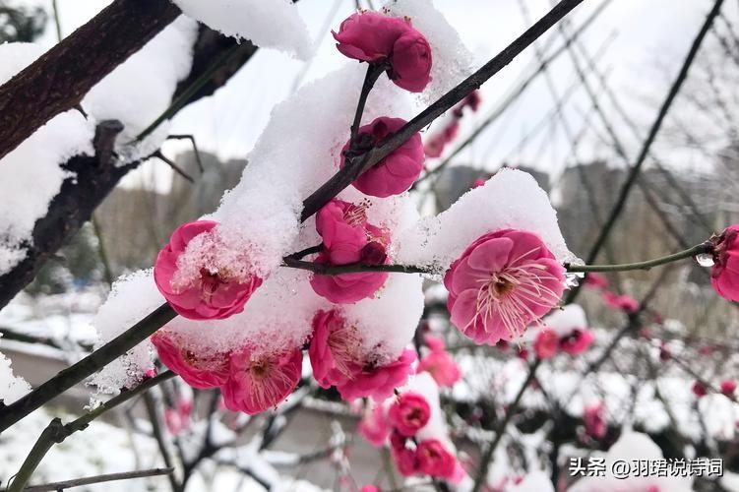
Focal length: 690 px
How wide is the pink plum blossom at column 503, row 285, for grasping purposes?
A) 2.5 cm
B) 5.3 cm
A
